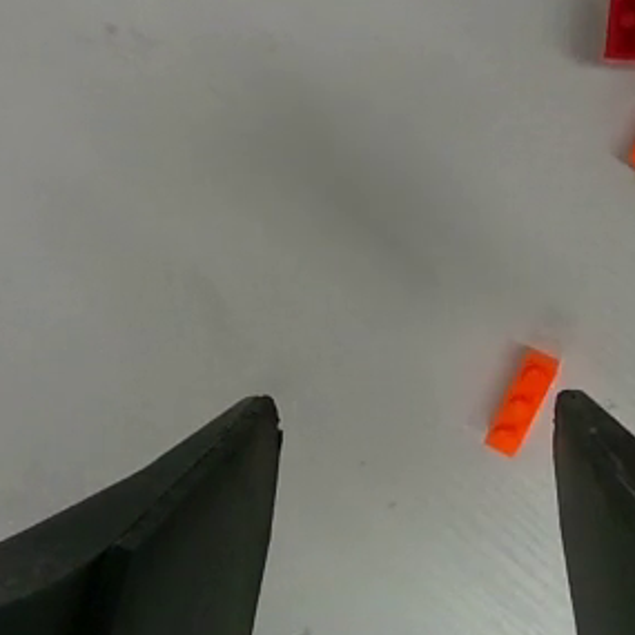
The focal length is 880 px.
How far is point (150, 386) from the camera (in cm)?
22.3
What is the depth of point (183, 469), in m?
0.107
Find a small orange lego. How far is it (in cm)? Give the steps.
Position in the image: (522, 399)
Endpoints: (498, 448), (545, 354)
Size in the image = sqrt((545 - 498)^2 + (448 - 354)^2) = 105 px
Actual size: about 2.4 cm
Depth = focal length * actual size / size in the image = 880 * 2.4 / 105 = 20.1 cm
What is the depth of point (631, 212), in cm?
19.8
